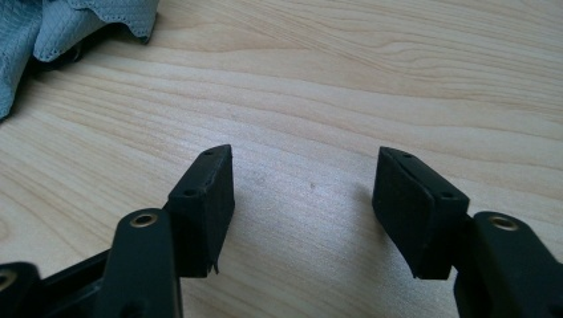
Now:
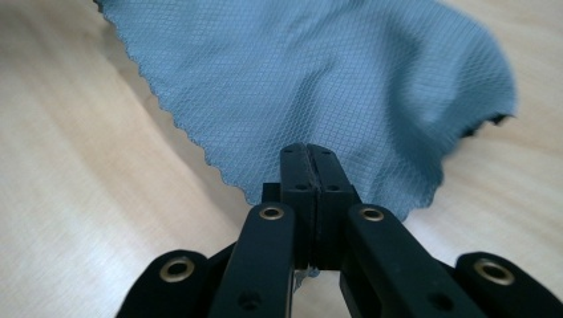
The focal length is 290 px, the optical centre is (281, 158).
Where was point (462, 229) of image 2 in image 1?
[189, 145]
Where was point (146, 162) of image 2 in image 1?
out of view
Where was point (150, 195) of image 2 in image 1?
out of view
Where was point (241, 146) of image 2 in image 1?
out of view
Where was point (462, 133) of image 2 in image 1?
moved
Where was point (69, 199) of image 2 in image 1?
out of view
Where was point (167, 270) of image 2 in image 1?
on the gripper
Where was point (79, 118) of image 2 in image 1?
out of view
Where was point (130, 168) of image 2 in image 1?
out of view
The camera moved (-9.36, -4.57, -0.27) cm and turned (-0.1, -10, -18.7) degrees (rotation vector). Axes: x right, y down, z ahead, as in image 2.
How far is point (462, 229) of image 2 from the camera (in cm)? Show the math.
Match in image 1: (189, 145)
Lens distortion: small
Without the rotation = (189, 145) rotated by (0.1, 10, 18.7) degrees = (250, 125)
Disparity in x = 250 - 462 = -212 px
Pixels from centre = 250 - 281 = -31 px
Depth = (focal length * move right - pixels from centre * move ahead) / disparity = (290 * (-9.36) - (-31) * (-0.27)) / (-212) = (-2714.4 - 8.37) / (-212) = -2722.77 / (-212) = 12.8 cm
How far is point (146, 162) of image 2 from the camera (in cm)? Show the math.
Match in image 1: out of view, so can't triangulate
Estimated depth ≈ 14.1 cm
